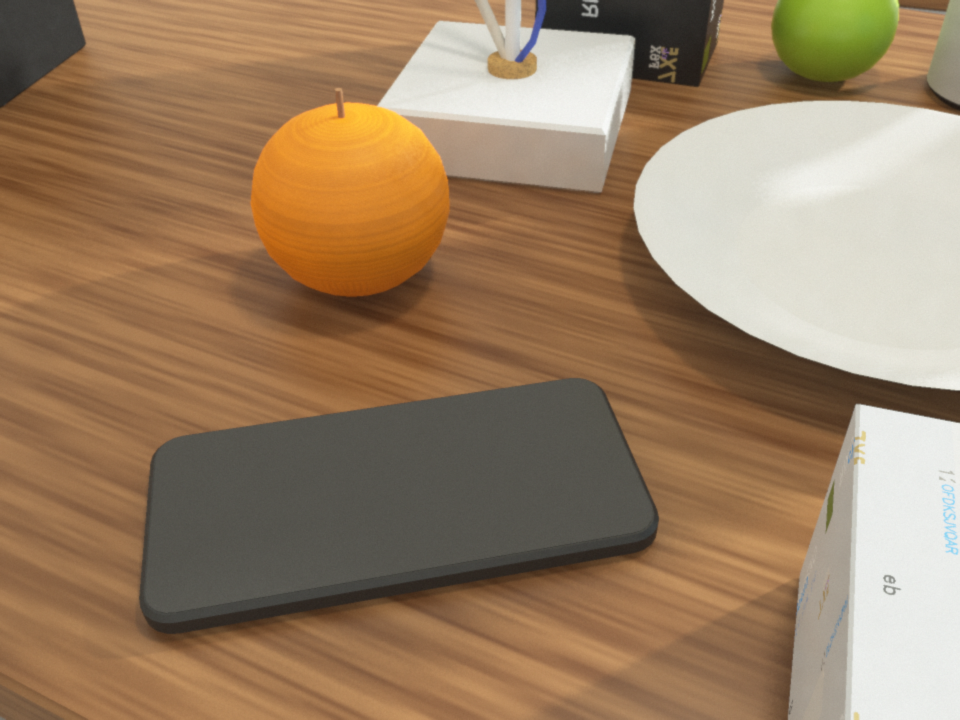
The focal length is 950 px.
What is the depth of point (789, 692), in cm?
23.9
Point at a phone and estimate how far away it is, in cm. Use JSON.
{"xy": [387, 503], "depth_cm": 27.8}
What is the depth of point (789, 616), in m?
0.256
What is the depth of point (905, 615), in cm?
17.8
